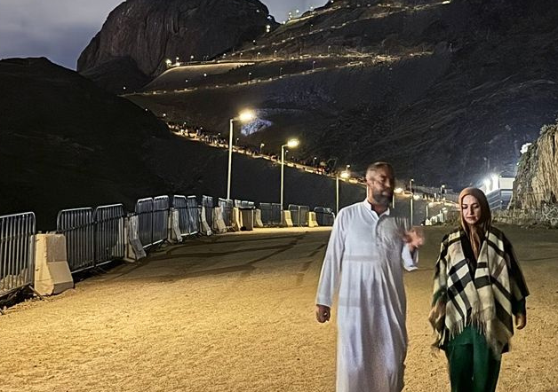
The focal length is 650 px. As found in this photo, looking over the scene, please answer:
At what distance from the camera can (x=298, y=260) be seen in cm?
1728

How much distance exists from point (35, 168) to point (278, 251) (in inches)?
1676

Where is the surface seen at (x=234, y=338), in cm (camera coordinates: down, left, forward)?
(179, 56, 837)

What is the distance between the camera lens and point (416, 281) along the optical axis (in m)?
13.1

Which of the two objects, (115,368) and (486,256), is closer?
(486,256)

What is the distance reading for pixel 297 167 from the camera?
74986 mm

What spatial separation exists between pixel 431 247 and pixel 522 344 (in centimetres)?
1314

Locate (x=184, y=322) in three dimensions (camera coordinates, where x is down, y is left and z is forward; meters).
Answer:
(1.81, 1.35, 9.57)

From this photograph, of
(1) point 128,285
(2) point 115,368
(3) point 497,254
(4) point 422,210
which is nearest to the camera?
(3) point 497,254

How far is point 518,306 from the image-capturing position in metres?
4.44

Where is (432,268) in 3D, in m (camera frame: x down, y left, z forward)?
(1.69, -3.60, 15.21)

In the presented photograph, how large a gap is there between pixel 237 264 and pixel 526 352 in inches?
408

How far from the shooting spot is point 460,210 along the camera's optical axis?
4669 mm

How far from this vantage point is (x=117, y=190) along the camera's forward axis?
184 feet

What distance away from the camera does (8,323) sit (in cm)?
991

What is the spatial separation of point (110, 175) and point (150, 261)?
4661cm

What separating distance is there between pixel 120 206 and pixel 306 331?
11.5 metres

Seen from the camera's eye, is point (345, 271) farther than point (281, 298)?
No

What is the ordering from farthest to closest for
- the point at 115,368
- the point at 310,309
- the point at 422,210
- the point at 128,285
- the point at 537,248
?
the point at 422,210 > the point at 537,248 > the point at 128,285 > the point at 310,309 > the point at 115,368

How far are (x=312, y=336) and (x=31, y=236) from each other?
6.55m

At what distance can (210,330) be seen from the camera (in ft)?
29.3

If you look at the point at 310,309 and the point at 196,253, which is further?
the point at 196,253

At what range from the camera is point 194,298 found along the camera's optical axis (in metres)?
11.6
